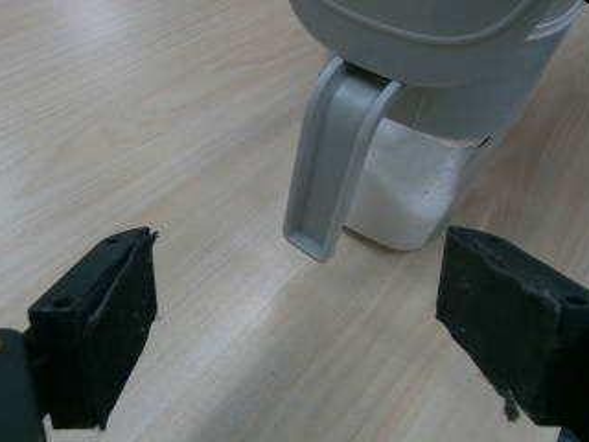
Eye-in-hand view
Input: How far away does the container at (418,185) sit from the point where this was shot?
Options: 11.1 centimetres | 16.7 centimetres | 25.2 centimetres
Output: 16.7 centimetres
Input: How far is the point at (525,420) from me, looking through this camera?
Options: 10.7 centimetres | 15.0 centimetres
Output: 15.0 centimetres
Input: Can you tell if the point at (532,347) is closer to the camera than the point at (391,348)?
Options: No | Yes
Output: Yes
Input: What is the depth value of the point at (37,369)?
Options: 3.4 centimetres | 6.2 centimetres
Output: 6.2 centimetres
Input: hey which is further back, the point at (225,34) or the point at (496,288)
Options: the point at (225,34) | the point at (496,288)
Output: the point at (225,34)
Input: distance camera the point at (253,376)
Options: 22.0 centimetres | 15.0 centimetres
Output: 15.0 centimetres
